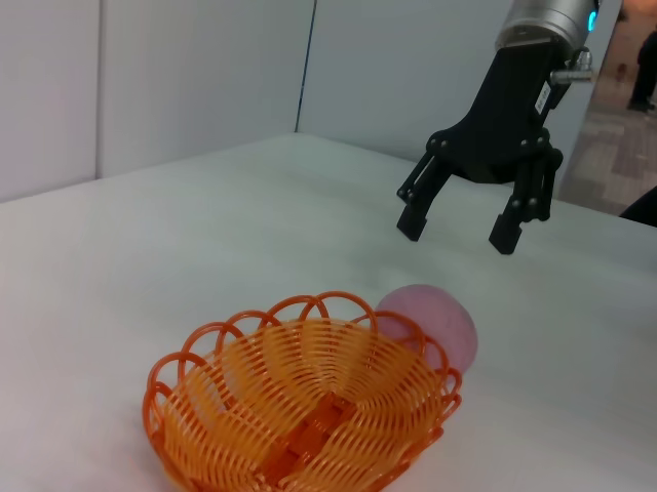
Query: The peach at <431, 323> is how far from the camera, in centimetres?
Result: 34.8
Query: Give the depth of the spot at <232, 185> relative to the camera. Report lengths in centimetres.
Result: 65.8
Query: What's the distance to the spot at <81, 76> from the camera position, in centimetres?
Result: 53.9
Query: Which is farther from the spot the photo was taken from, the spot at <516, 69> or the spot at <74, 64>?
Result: spot at <74, 64>
